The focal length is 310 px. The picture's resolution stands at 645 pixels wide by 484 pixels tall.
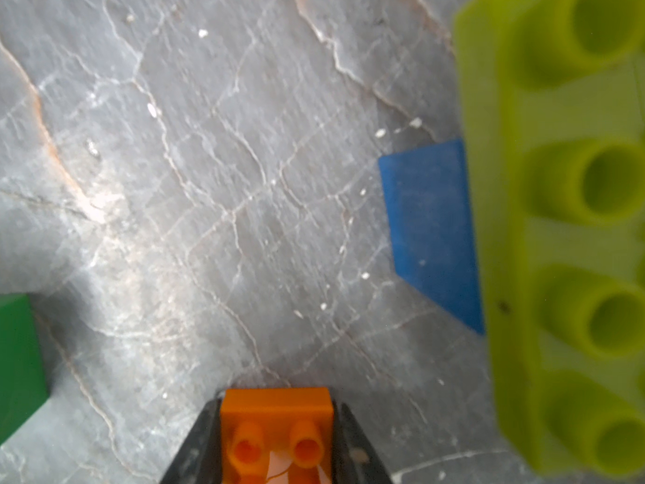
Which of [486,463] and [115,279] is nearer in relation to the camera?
[115,279]

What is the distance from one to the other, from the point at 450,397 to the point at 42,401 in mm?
120

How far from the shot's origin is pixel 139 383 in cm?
8.6

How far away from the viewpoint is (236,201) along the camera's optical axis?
0.269 ft

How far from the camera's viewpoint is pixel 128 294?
81 mm

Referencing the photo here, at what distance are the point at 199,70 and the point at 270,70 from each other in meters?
0.02

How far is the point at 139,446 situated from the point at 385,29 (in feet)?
0.42

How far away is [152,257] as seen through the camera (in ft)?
0.27

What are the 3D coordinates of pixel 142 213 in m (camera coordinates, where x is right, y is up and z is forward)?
(-0.048, 0.007, 0.079)

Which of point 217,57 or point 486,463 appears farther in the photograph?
point 486,463

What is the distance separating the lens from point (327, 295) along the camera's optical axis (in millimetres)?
90

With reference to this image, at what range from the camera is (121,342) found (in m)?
0.08

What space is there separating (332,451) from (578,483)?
0.287ft

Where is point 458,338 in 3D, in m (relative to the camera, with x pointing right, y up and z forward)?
(0.039, -0.026, 0.098)

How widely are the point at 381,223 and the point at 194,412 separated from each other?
7.5 cm

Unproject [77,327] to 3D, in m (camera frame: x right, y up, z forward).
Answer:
(-0.069, -0.023, 0.081)

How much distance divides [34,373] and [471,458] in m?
0.13

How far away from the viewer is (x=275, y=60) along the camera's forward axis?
0.255 feet

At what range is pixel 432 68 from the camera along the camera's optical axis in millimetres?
84

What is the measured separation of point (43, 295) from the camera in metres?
0.08

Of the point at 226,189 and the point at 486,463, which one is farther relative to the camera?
the point at 486,463
